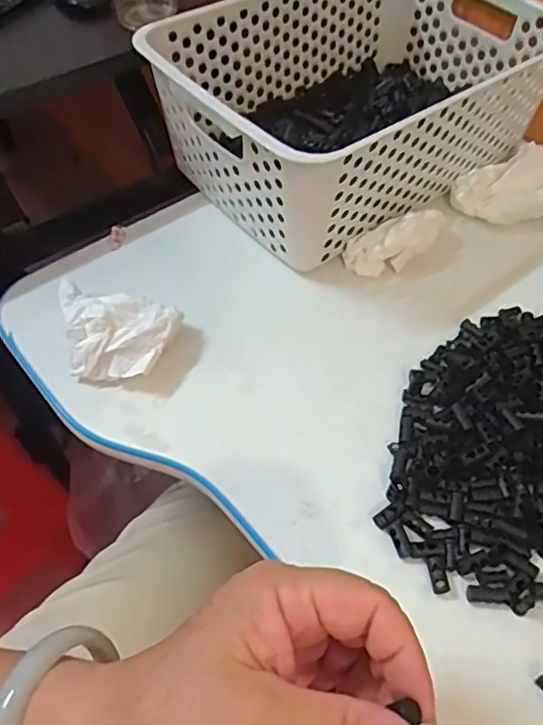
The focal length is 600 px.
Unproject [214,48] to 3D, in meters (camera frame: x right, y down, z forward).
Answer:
(-0.046, -0.257, 0.496)

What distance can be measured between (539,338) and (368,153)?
0.551 feet

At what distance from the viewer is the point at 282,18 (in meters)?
0.524

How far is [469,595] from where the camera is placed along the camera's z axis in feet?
1.042

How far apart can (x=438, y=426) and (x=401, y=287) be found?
128 mm

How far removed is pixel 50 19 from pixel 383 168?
305mm

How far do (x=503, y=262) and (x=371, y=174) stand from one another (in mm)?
141

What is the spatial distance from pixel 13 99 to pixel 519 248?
1.291 ft

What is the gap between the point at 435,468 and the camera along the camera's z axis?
0.353 m

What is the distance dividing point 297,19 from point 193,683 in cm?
53.0

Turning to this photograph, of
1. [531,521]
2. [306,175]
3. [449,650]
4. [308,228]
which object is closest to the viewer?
[449,650]

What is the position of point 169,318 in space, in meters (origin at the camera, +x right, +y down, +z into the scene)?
(-0.067, -0.029, 0.401)

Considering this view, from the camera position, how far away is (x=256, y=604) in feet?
0.699

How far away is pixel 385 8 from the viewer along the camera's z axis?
575mm

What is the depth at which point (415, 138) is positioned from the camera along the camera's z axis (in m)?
0.411

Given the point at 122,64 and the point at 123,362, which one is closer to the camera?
the point at 123,362

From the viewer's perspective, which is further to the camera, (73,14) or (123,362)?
(73,14)

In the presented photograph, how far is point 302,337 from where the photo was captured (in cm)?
42.4

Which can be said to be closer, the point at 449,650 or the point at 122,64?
the point at 449,650

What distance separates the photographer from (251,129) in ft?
1.251

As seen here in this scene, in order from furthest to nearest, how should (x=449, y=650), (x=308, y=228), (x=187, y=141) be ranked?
1. (x=187, y=141)
2. (x=308, y=228)
3. (x=449, y=650)

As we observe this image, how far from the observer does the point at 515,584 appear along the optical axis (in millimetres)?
317

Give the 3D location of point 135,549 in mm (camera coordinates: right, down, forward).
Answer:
(-106, 147, 478)
